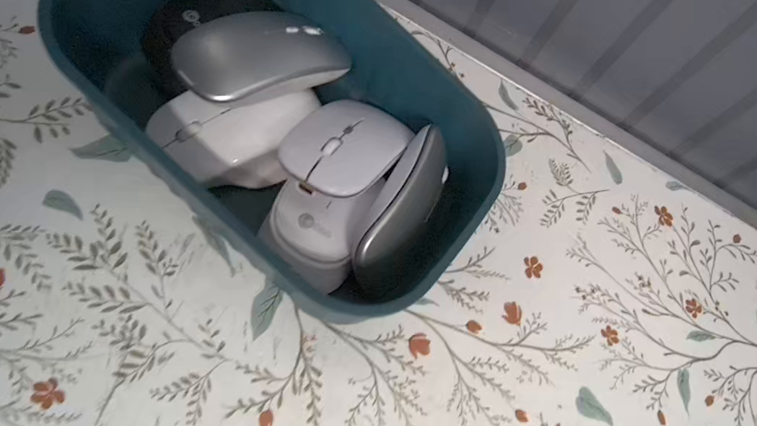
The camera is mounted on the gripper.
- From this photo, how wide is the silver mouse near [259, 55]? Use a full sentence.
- The real-world width of the silver mouse near [259, 55] is close to 2.1 inches.
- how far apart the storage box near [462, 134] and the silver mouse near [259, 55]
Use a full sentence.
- The segment joining the storage box near [462, 134] and the silver mouse near [259, 55] has a length of 5.2 inches.
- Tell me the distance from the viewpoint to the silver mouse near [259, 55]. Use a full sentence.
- Along the camera's viewing axis, the silver mouse near [259, 55] is 11.1 inches out.
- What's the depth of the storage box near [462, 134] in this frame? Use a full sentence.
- The storage box near [462, 134] lies at roughly 12.5 inches from the camera.
